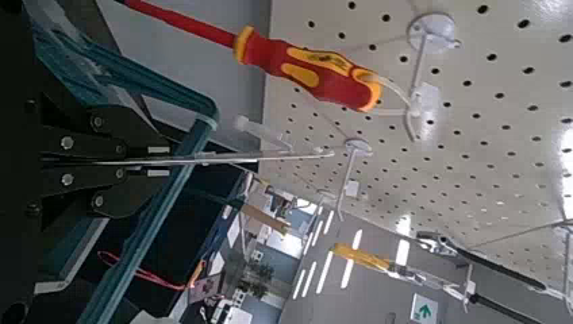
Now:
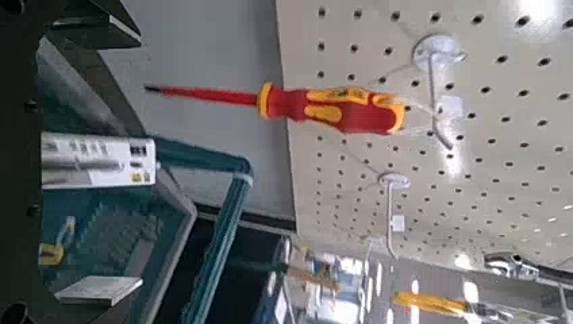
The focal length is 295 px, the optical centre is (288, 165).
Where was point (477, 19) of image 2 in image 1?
[482, 9]
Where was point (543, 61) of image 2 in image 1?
[529, 69]
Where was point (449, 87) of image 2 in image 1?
[435, 71]
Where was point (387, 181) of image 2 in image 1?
[352, 146]
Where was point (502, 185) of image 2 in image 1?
[453, 173]
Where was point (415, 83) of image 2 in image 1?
[404, 58]
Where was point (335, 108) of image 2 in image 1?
[313, 73]
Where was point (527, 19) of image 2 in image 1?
[529, 22]
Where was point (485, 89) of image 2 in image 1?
[467, 83]
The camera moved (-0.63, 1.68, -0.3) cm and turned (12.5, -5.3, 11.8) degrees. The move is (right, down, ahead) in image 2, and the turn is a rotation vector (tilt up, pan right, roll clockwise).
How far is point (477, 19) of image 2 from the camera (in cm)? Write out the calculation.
Match in image 1: (482, 9)
Lens distortion: small
With the camera's turn undone = (482, 9) rotated by (-12.5, 5.3, -11.8) degrees = (472, 41)
Shift in y = 41 - 19 = 22 px
Pixels from centre = 41 - 165 = -124 px
Depth = (focal length * move down - pixels from centre * move ahead) / shift = (295 * 1.68 - (-124) * (-0.3)) / 22 = (495.6 - 37.2) / 22 = 458.4 / 22 = 20.8 cm
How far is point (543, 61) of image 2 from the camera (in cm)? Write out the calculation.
Match in image 1: (529, 69)
Lens distortion: small
With the camera's turn undone = (529, 69) rotated by (-12.5, 5.3, -11.8) degrees = (541, 82)
Shift in y = 82 - 61 = 21 px
Pixels from centre = 82 - 165 = -83 px
Depth = (focal length * move down - pixels from centre * move ahead) / shift = (295 * 1.68 - (-83) * (-0.3)) / 21 = (495.6 - 24.9) / 21 = 470.7 / 21 = 22.4 cm
